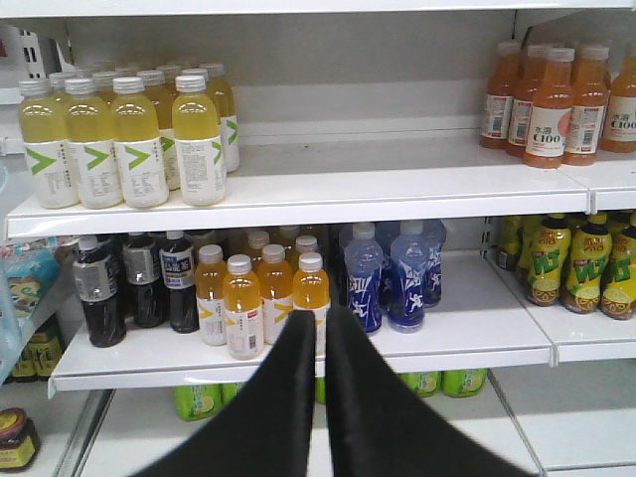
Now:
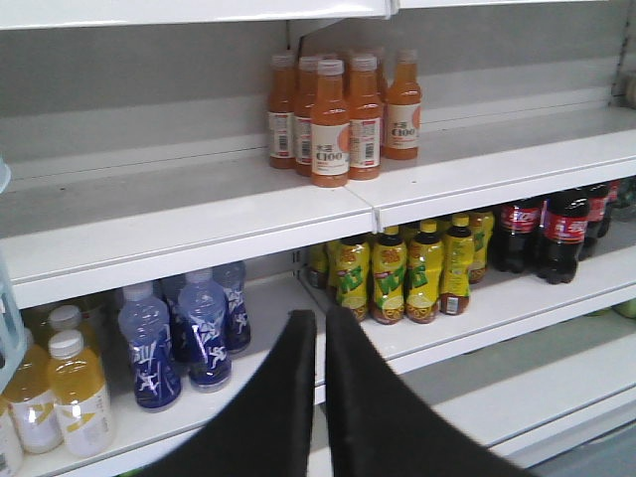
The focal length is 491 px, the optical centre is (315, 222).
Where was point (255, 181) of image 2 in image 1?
[467, 157]
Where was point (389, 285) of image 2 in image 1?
[587, 274]
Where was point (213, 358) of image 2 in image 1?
[412, 303]
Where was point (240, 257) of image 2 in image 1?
[455, 215]
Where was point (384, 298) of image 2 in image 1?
[579, 286]
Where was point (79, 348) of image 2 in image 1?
[319, 266]
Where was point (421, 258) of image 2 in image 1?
[628, 252]
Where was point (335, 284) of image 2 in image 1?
[526, 266]
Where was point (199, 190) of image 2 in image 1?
[416, 159]
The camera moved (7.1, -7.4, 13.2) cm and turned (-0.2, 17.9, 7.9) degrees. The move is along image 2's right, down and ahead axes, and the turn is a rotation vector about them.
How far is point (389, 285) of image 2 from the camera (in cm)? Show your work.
Match in image 1: (587, 274)
Lens distortion: small
With the camera's turn undone = (587, 274) rotated by (0.2, -17.9, -7.9) degrees = (415, 243)
Disparity in y = 243 - 285 = -42 px
Pixels from centre = 243 - 222 = 21 px
Depth = (focal length * move down - pixels from centre * move ahead) / disparity = (491 * (-7.4) - 21 * 13.2) / (-42) = (-3633.4 - 277.2) / (-42) = -3910.6 / (-42) = 93.1 cm
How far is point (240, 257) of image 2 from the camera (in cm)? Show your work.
Match in image 1: (455, 215)
Lens distortion: small
With the camera's turn undone = (455, 215) rotated by (0.2, -17.9, -7.9) degrees = (296, 205)
Disparity in x = 296 - 240 = 56 px
Pixels from centre = 296 - 315 = -19 px
Depth = (focal length * move right - pixels from centre * move ahead) / disparity = (491 * 7.1 - (-19) * 13.2) / 56 = (3486.1 - (-250.8)) / 56 = 3736.9 / 56 = 66.7 cm
